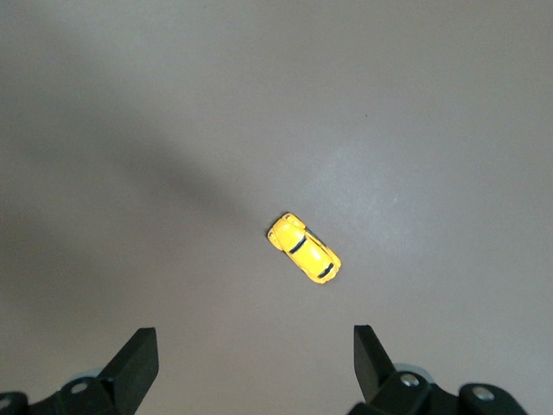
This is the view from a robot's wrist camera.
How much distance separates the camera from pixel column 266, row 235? The camera is 44.5 centimeters from pixel column 266, row 235.
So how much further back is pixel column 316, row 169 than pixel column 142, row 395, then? Roughly 30.6 centimeters.
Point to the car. column 302, row 249
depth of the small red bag The camera can't see the small red bag from here.
